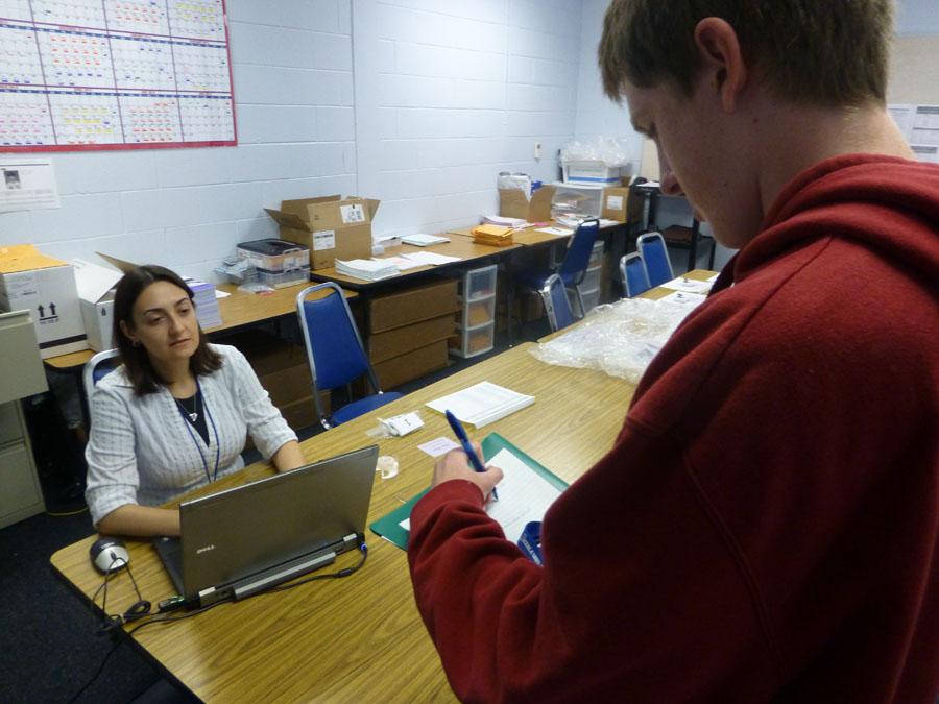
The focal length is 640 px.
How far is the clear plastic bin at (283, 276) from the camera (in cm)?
340.4
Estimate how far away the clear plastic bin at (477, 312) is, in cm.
448.8
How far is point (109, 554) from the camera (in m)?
1.228
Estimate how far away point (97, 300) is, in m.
2.465
